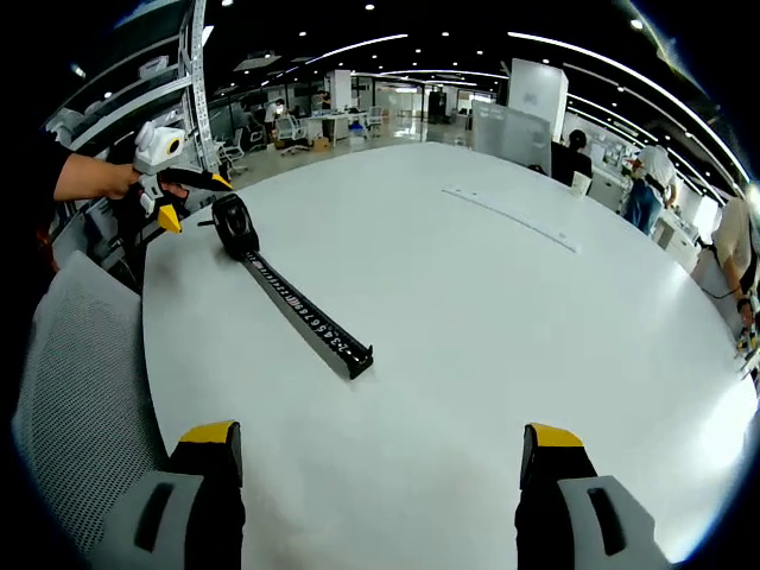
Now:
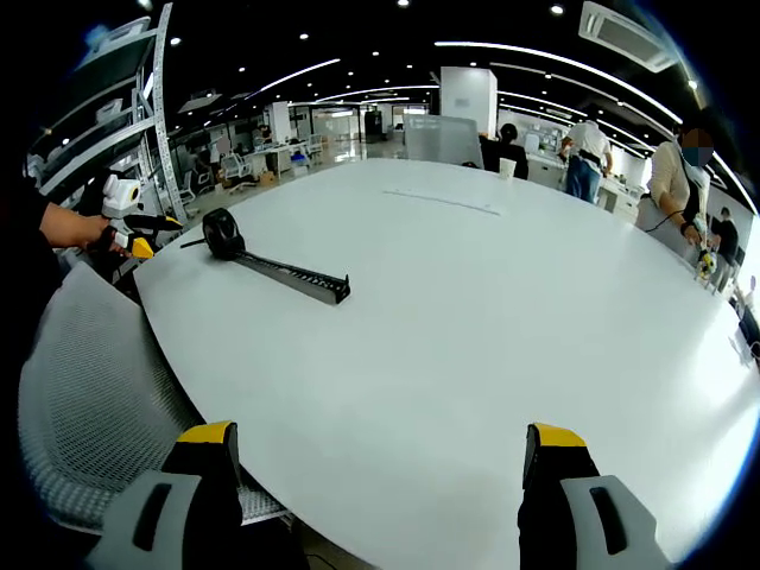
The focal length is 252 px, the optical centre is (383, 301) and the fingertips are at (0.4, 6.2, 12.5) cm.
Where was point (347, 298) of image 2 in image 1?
[365, 371]
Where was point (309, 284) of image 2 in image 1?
[318, 338]
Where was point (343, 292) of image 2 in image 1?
[361, 366]
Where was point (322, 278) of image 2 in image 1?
[338, 333]
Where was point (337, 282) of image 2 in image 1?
[358, 348]
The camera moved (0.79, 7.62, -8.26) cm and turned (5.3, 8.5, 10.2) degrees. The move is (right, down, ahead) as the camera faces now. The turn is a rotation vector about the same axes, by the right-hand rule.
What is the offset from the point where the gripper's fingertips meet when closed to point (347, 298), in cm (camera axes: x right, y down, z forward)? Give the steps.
Same point in image 1: (365, 371)
Lens distortion: small
Without the rotation = (365, 371) rotated by (-5.3, -8.5, -10.2) degrees = (341, 404)
Parallax in y = 404 − 298 = 106 px
Pixels from centre = 404 − 301 = 103 px
Depth = (focal length × move down − pixels from centre × move ahead) ÷ parallax = (252 × 7.62 − 103 × (-8.26)) ÷ 106 = (1920.24 − (-850.78)) ÷ 106 = 2771.02 ÷ 106 = 26.1 cm
Right of the camera = (x − centre x) × depth ÷ focal length = (347 − 383) × 26.1 ÷ 252 = -3.7 cm
Down from the camera = (y − centre y) × depth ÷ focal length = (298 − 301) × 26.1 ÷ 252 = -0.3 cm
Offset = (right, down, depth) − fingertips = (-3.7, -0.3, 26.1) − (0.4, 6.2, 12.5) = (-4.1, -6.5, 13.6) cm
If I closed now, would that point be between the fingertips? no
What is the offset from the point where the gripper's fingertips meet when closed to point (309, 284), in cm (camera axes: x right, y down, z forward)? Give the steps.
Same point in image 1: (318, 338)
Lens distortion: small
Without the rotation = (318, 338) rotated by (-5.3, -8.5, -10.2) degrees = (285, 380)
Parallax in y = 380 − 284 = 96 px
Pixels from centre = 380 − 301 = 79 px
Depth = (focal length × move down − pixels from centre × move ahead) ÷ parallax = (252 × 7.62 − 79 × (-8.26)) ÷ 96 = (1920.24 − (-652.54)) ÷ 96 = 2572.78 ÷ 96 = 26.8 cm
Right of the camera ≈ -8.1 cm
Down from the camera ≈ -1.9 cm
Offset = (right, down, depth) − fingertips = (-8.1, -1.9, 26.8) − (0.4, 6.2, 12.5) = (-8.5, -8.1, 14.3) cm
If I closed now, would that point be between the fingertips? no
